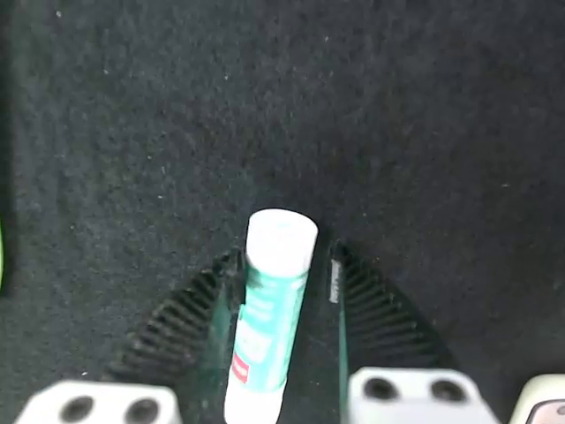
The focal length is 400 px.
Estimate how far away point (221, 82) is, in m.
0.107
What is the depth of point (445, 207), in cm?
12.1
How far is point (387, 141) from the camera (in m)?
0.113
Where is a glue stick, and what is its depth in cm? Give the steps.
Pixel: (269, 309)
Edges: (238, 314), (297, 322)
Size in the image = sqrt((297 - 238)^2 + (322 - 314)^2) = 60 px
Actual size ≈ 1.9 cm
Depth = focal length * actual size / size in the image = 400 * 1.9 / 60 = 12.7 cm
